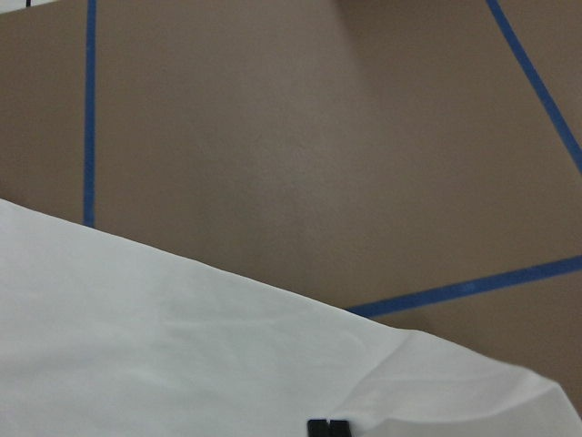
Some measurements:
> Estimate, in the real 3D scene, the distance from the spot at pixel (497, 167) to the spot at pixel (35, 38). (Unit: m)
0.465 metres
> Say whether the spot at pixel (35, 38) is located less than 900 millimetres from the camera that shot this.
yes
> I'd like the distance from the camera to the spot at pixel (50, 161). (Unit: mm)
374 millimetres
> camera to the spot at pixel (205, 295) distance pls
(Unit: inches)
12.2 inches
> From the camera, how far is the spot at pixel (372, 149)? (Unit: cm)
35.1 centimetres
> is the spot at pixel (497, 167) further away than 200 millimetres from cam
yes
